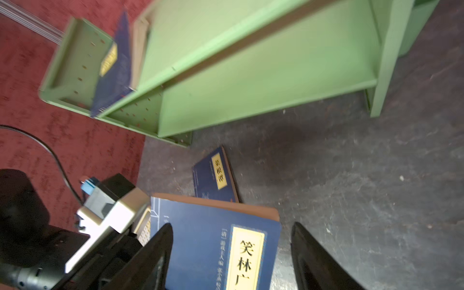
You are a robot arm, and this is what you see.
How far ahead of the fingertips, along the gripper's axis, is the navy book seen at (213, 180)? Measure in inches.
About 11.7in, forward only.
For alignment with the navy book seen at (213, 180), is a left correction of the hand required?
yes
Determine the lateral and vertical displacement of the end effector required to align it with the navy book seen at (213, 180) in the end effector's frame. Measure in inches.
The gripper should go 1.5in left and 8.2in down.
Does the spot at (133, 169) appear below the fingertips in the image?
No.
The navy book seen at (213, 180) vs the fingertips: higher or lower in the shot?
The navy book seen at (213, 180) is higher in the shot.
